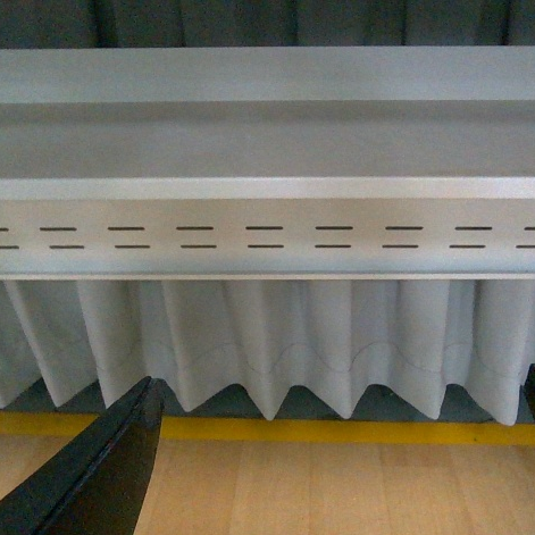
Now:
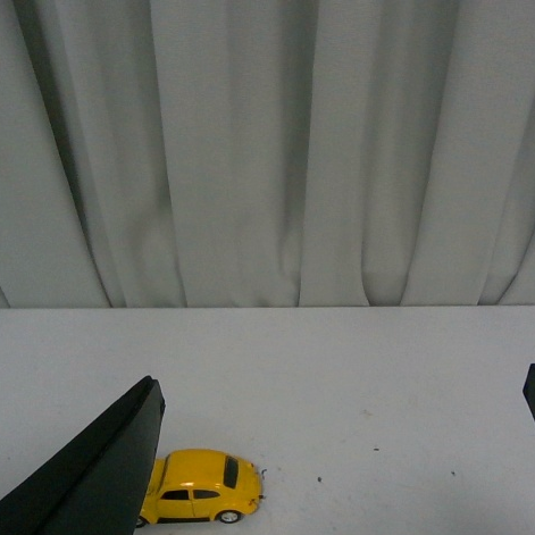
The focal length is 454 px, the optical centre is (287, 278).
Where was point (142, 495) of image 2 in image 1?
on the gripper
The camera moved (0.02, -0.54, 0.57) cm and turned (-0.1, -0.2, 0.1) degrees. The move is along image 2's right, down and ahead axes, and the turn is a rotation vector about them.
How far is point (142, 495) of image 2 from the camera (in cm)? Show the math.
In image 1: it moves with the camera, so can't triangulate
Depth by eye ~ 9.1 cm
